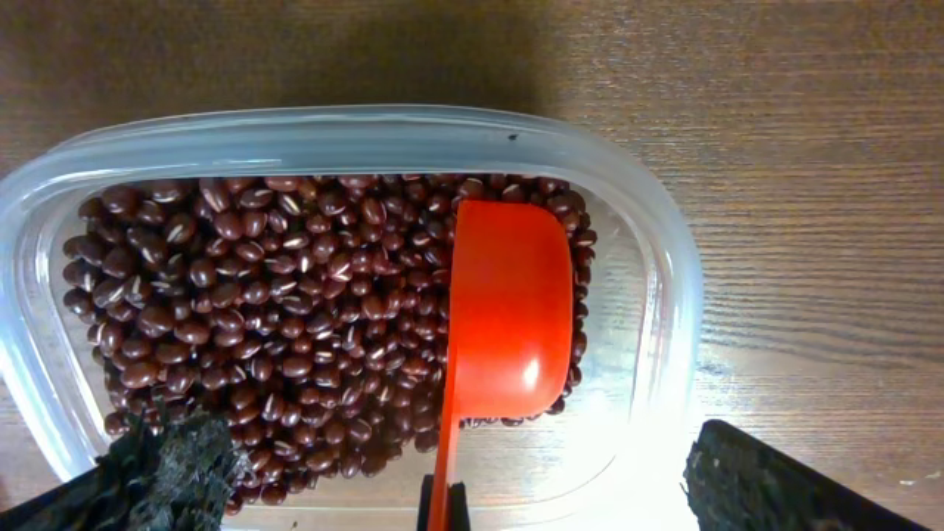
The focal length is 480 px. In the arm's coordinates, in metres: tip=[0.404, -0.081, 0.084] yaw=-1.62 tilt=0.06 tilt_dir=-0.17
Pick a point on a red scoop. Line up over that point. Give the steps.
Red scoop: at (508, 309)
Where the gripper would land: (467, 386)
Error right in the picture ≈ 0.009 m
Error up in the picture ≈ 0.018 m
Picture right, in the arm's axes = (cos(yaw), sin(yaw)) = (cos(-1.62), sin(-1.62)) = (-0.049, -0.999)
Picture up, in the arm's axes = (-sin(yaw), cos(yaw)) = (0.999, -0.049)
Move = error right × picture right + error up × picture up = 0.009 × (-0.049, -0.999) + 0.018 × (0.999, -0.049) = (0.018, -0.010) m
New position = tip + move = (0.404, -0.081) + (0.018, -0.010) = (0.422, -0.091) m
Length of the move = √(0.018² + (-0.010)²) = 0.021 m
Lined up before the move (within 0.02 m)? 0.021 ≥ 0.02, so no
